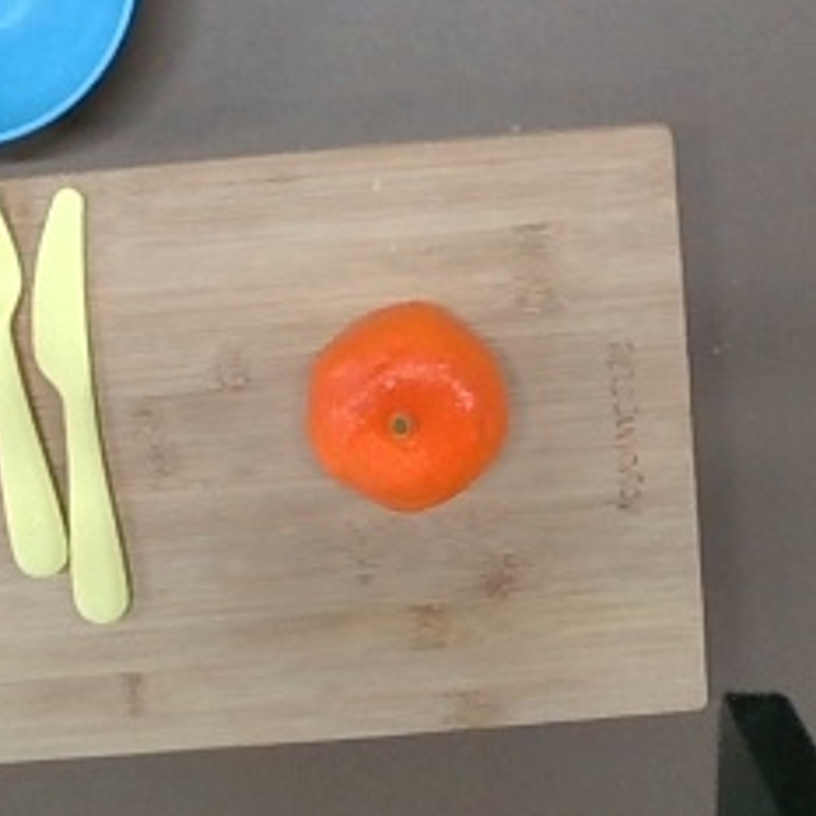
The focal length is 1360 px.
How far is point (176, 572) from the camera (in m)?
0.540
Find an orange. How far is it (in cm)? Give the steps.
Position in the image: (408, 390)
Endpoints: (336, 475), (475, 336)
Span in pixels = √((475 - 336)² + (475 - 336)²) = 197 px
Physical span ≈ 7.1 cm
Distance from the camera = focal length · physical span / span in pixels = 1360 · 7.1 / 197 = 49.0 cm
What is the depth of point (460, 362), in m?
0.487
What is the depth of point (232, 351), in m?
0.532
